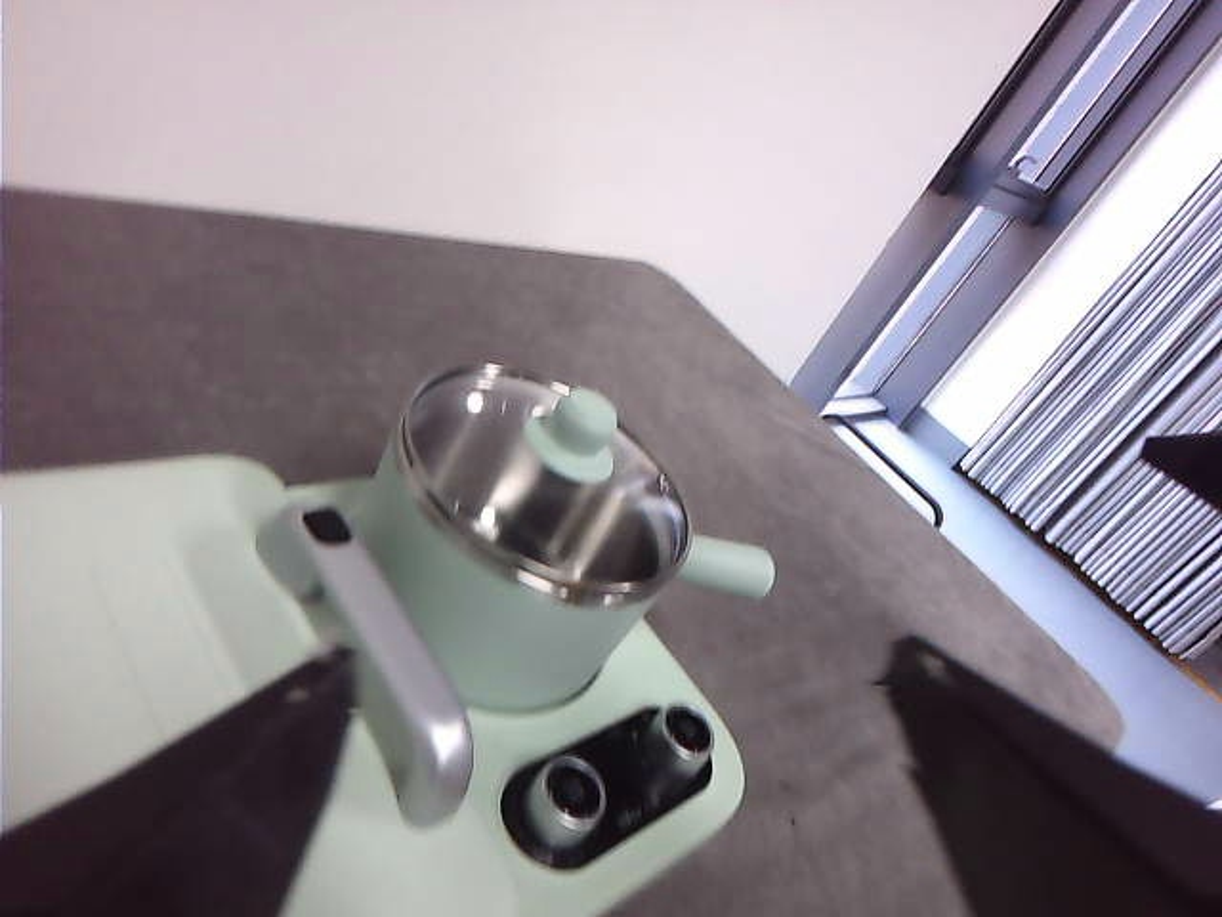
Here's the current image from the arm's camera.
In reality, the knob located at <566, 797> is 3.5 cm wide.
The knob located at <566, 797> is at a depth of 37.6 cm.
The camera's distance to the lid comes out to 40.9 cm.
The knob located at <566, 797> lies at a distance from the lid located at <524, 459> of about 15.2 cm.
